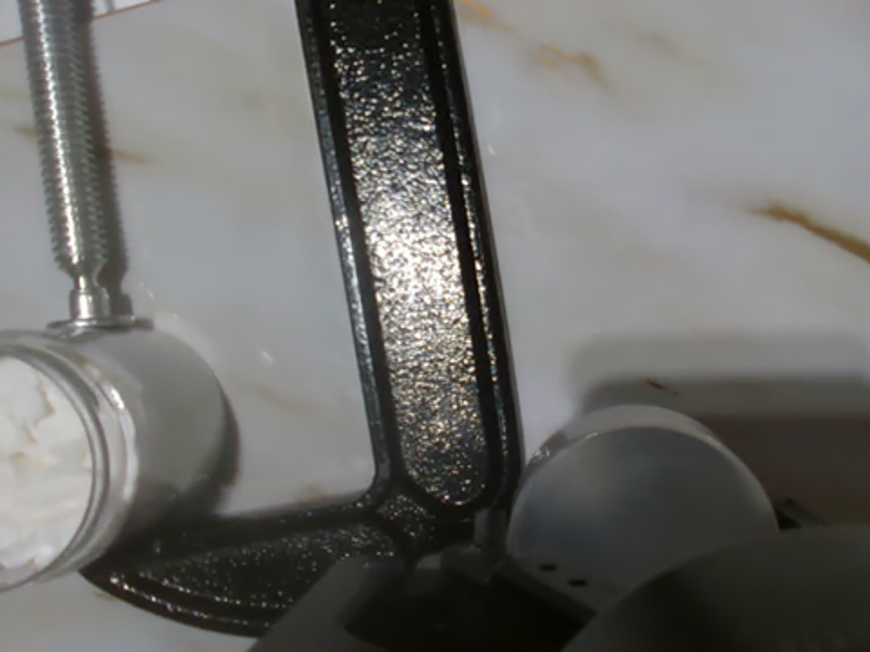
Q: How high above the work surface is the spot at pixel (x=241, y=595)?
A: 16 millimetres.
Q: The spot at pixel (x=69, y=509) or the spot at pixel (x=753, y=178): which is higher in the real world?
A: The spot at pixel (x=69, y=509).
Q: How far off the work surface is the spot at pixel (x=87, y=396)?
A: 70 millimetres.
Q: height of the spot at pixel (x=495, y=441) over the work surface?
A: 16 millimetres.
